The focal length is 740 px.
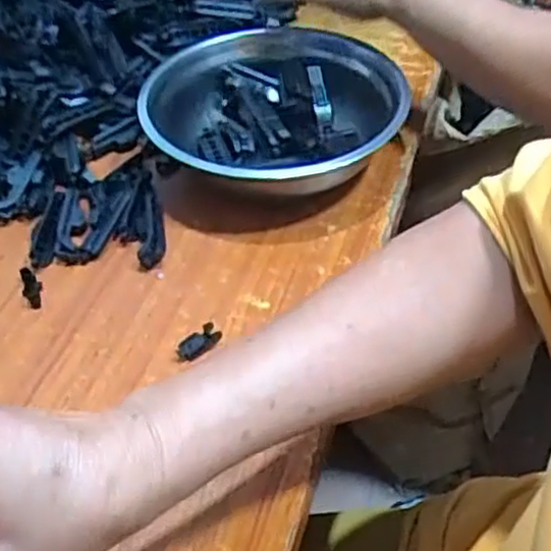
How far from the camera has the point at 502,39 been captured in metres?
0.530

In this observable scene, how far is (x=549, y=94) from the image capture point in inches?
21.52

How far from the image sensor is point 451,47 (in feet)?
1.784

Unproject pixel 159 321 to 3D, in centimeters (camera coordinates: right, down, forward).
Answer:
(-7.6, 3.1, 49.5)

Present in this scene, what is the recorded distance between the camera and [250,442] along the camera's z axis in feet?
0.996

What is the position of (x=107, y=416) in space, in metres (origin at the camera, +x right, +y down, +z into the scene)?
(-0.066, 0.056, 0.295)

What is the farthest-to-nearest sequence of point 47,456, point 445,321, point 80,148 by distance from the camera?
point 80,148
point 445,321
point 47,456

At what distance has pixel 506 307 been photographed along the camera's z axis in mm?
347

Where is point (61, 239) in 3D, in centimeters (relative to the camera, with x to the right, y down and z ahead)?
(-15.2, -2.5, 54.3)

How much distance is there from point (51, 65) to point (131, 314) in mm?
260

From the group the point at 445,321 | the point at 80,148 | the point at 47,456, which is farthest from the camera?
the point at 80,148

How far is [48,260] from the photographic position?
0.537 metres

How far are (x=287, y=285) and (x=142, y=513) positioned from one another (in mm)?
256

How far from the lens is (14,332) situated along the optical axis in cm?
49.9

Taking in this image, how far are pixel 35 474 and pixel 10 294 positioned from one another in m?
0.292

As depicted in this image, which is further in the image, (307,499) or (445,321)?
(307,499)

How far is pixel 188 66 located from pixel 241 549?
1.355 feet

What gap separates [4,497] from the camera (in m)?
0.250

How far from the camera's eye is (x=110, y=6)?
2.182ft

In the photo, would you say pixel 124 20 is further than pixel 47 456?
Yes

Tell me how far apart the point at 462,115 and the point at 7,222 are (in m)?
0.508

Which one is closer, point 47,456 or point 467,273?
point 47,456

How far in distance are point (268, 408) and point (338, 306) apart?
2.36 inches
